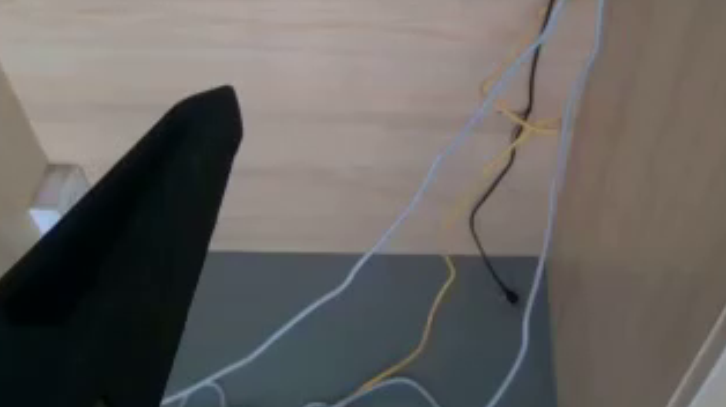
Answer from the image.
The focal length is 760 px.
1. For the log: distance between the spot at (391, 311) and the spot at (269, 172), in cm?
~31.1 centimetres
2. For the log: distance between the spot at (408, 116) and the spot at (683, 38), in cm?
~52.6 centimetres
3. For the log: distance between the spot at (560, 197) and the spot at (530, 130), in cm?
~14.8 centimetres
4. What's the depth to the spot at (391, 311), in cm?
~132.3 centimetres
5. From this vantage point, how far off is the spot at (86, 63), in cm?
~110.7 centimetres
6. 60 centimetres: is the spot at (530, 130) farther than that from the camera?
yes
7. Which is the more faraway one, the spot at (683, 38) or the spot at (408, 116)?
the spot at (408, 116)
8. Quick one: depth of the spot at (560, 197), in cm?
~118.9 centimetres
